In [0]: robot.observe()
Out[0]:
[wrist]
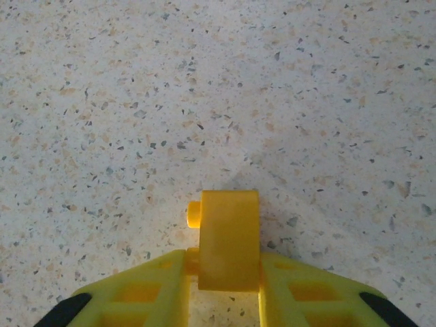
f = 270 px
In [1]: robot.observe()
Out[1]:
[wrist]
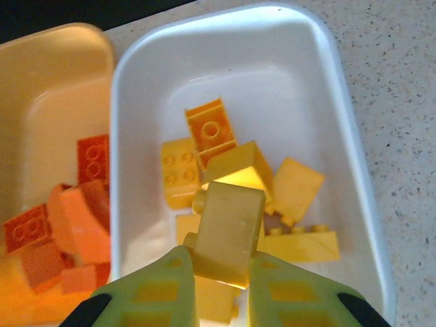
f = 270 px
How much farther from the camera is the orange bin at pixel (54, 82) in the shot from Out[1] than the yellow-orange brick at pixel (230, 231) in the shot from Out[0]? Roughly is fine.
8 inches
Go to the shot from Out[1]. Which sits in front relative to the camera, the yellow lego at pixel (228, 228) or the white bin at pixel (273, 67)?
the yellow lego
